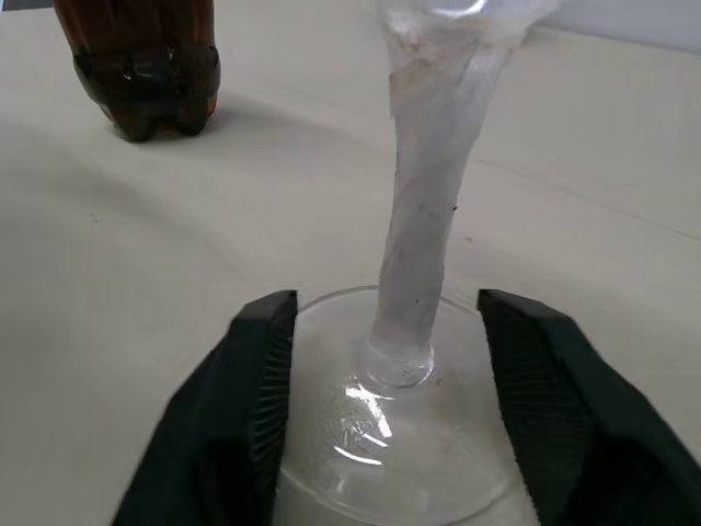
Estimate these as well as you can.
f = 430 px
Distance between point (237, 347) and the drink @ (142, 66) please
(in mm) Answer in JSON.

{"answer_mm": 191}

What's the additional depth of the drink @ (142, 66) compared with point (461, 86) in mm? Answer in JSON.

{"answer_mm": 141}

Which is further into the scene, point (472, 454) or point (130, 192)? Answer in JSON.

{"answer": "point (130, 192)"}

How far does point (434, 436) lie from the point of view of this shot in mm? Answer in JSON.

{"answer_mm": 96}

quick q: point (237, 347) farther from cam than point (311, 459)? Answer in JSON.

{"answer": false}

